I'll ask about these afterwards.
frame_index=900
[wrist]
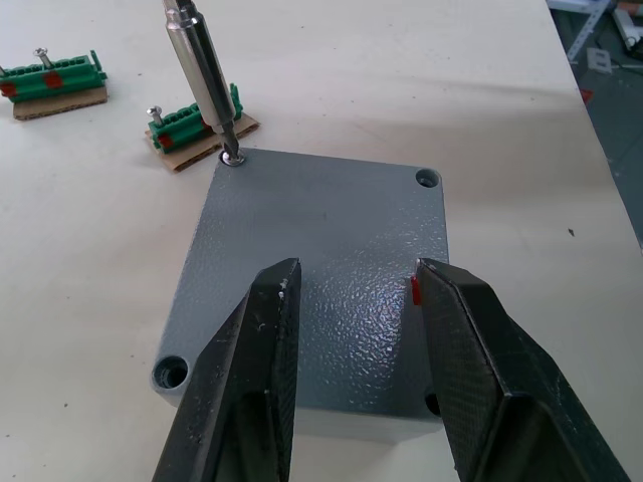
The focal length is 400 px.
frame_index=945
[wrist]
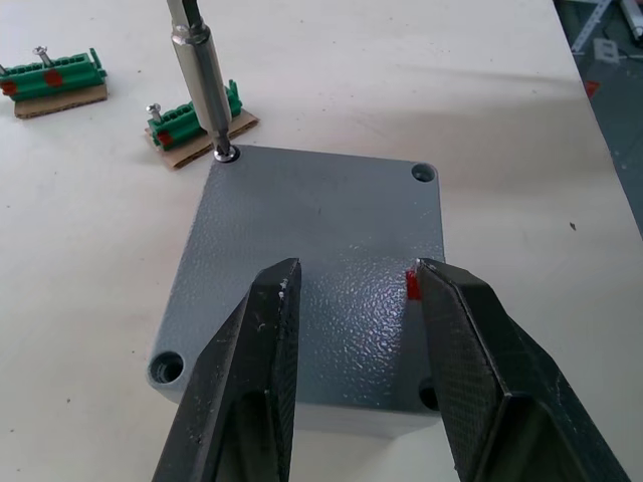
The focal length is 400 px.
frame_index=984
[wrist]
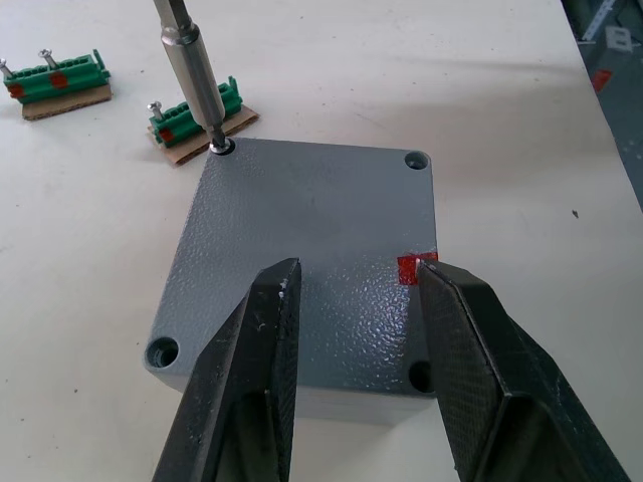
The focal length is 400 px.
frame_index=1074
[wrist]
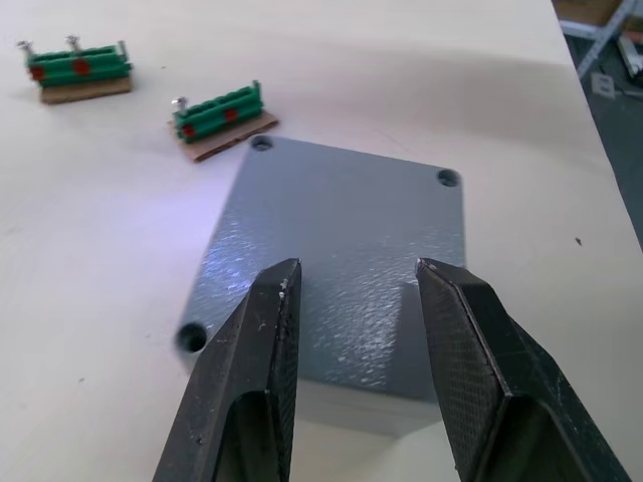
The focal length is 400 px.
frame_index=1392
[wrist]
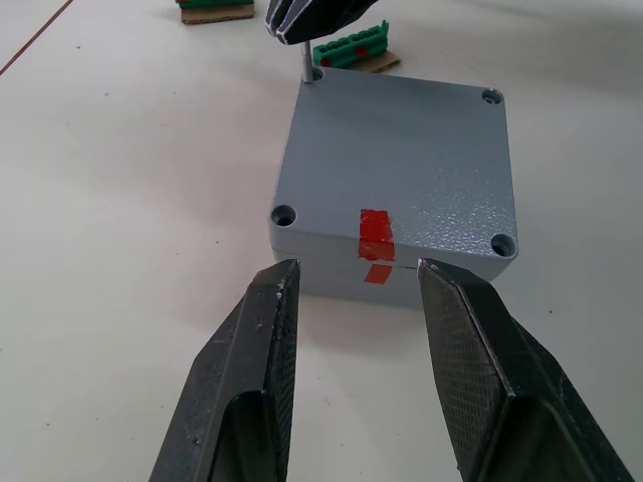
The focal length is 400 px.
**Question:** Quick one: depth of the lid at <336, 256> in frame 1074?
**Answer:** 0.108 metres

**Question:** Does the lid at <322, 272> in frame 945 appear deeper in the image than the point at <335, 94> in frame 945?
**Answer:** no

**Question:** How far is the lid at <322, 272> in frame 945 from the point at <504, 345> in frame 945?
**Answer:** 0.052 metres

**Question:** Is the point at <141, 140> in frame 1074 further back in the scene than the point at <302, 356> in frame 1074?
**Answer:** yes

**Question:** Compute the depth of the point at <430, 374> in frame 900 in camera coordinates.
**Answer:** 0.091 metres

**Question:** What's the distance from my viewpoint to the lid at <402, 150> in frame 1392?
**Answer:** 0.134 metres

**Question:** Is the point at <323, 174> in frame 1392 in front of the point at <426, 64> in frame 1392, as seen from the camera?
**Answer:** yes

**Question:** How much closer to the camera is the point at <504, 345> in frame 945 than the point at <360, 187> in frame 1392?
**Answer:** 0.063 metres

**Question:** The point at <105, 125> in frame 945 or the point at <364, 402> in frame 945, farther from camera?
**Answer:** the point at <105, 125> in frame 945

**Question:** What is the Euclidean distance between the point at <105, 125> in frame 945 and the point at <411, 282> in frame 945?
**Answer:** 0.188 metres

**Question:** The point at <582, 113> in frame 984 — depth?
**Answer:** 0.222 metres

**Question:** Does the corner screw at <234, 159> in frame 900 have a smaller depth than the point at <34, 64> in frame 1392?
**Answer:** yes

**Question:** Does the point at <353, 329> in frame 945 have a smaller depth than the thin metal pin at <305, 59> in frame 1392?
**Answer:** yes

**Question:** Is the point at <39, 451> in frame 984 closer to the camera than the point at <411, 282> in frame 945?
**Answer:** no

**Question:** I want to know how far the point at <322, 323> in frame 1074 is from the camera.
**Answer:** 0.098 metres

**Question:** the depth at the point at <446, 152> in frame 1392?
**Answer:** 0.134 metres

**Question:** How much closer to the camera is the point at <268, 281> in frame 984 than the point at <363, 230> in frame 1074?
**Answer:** 0.032 metres

